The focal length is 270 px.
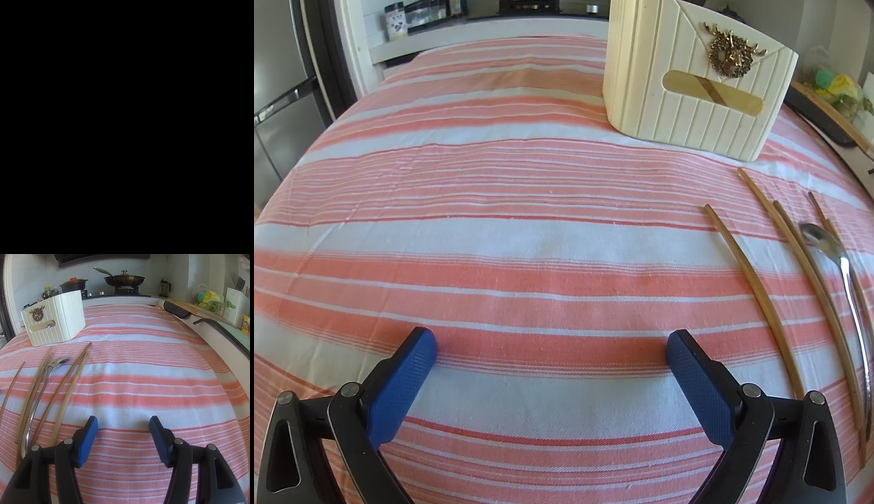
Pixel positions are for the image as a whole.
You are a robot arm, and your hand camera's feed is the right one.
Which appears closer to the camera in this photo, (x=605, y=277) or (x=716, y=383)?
(x=716, y=383)

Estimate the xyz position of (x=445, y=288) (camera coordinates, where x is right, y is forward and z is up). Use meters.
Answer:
(-0.055, 0.117, -0.017)

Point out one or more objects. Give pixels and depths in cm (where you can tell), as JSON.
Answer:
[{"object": "striped cloth", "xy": [487, 208], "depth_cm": 14.7}, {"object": "cream ribbed utensil holder", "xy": [694, 80], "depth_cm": 15.7}, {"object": "fridge", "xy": [257, 108]}]

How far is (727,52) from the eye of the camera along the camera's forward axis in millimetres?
129

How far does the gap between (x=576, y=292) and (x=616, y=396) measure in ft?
0.16

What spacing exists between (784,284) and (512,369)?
16.3 cm

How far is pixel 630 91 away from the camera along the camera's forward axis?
0.582ft

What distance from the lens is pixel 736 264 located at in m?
0.13

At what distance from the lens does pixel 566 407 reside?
91 millimetres

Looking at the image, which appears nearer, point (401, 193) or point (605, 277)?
point (605, 277)

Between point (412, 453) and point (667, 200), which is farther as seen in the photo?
point (667, 200)

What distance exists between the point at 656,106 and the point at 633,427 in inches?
8.11

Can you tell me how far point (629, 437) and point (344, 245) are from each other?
7.12 inches

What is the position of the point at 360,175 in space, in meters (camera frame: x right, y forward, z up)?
(-0.160, 0.165, 0.062)

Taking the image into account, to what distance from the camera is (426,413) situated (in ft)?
0.27

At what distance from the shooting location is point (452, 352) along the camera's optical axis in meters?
0.10

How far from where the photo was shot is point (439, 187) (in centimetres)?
15.7

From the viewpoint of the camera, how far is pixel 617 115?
0.20 meters
